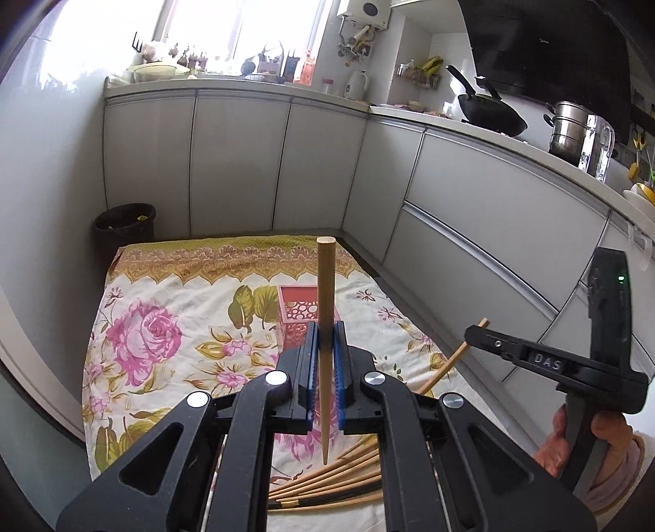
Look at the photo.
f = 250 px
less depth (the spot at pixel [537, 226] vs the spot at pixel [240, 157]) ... The spot at pixel [537, 226]
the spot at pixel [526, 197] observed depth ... 54 cm
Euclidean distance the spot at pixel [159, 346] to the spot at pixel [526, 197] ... 92 cm
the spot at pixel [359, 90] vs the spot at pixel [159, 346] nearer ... The spot at pixel [159, 346]
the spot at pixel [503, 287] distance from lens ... 65 cm
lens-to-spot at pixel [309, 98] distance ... 92 cm
